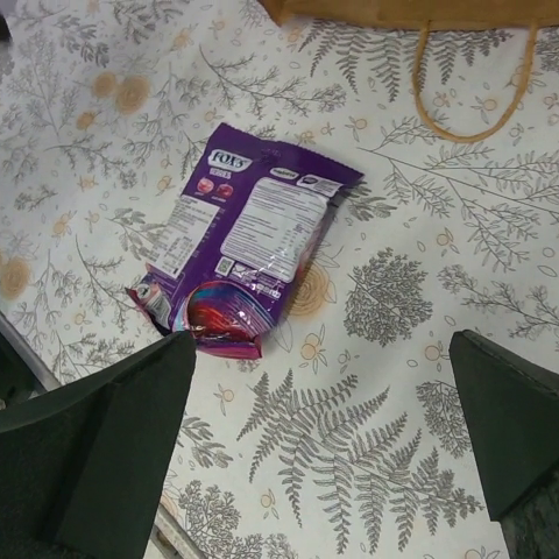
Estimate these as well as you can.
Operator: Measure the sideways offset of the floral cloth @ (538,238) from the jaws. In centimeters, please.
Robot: 12.9 centimetres right
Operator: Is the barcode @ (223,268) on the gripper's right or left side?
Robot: Left
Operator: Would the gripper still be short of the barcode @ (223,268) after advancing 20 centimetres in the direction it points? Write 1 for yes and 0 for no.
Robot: 0
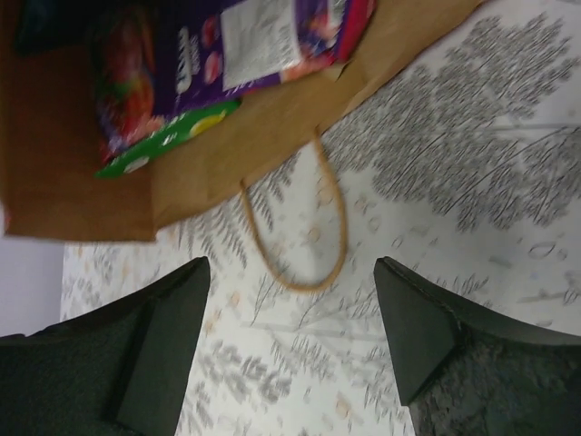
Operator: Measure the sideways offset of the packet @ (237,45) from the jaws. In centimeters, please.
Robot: 3.5 centimetres left
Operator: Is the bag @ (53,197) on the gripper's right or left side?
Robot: Left
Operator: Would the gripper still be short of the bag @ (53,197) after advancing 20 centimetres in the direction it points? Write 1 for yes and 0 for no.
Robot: 0
